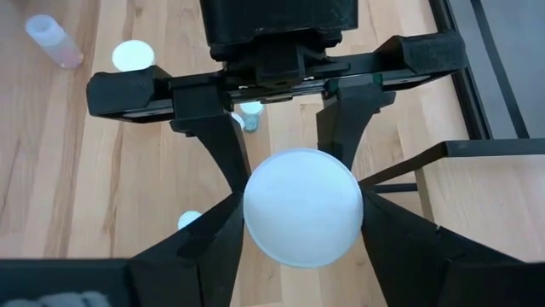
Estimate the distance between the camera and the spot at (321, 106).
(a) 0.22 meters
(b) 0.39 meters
(b)
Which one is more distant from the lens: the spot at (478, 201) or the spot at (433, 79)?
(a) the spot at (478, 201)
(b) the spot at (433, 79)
(a)
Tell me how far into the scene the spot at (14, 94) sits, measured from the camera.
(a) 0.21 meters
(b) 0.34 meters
(b)
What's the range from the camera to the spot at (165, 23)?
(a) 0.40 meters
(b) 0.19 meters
(a)
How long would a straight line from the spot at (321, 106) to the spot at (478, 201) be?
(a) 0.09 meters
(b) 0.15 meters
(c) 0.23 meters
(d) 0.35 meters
(c)
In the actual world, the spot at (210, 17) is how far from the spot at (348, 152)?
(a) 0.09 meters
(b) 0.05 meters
(a)
